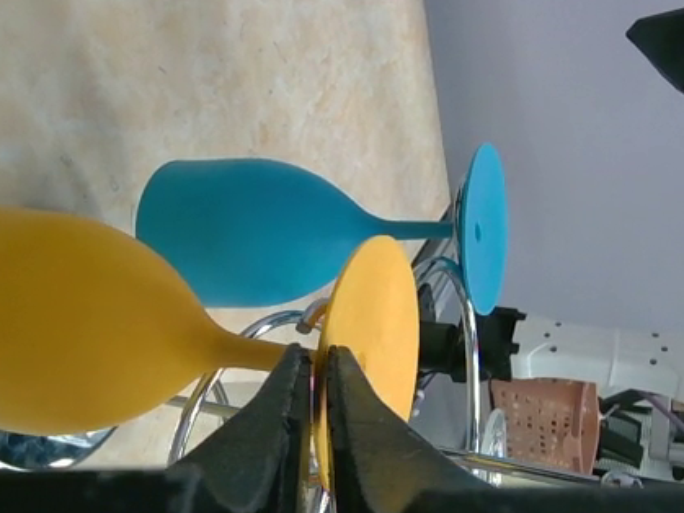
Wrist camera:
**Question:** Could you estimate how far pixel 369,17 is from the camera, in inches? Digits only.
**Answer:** 28.2

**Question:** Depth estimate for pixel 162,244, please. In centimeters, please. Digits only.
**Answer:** 30.8

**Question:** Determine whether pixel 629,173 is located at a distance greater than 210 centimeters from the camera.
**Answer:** no

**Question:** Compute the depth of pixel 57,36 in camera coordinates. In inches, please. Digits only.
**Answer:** 14.2

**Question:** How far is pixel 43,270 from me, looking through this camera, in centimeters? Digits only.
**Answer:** 19.6

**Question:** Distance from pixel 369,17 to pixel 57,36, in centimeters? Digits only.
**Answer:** 42.9

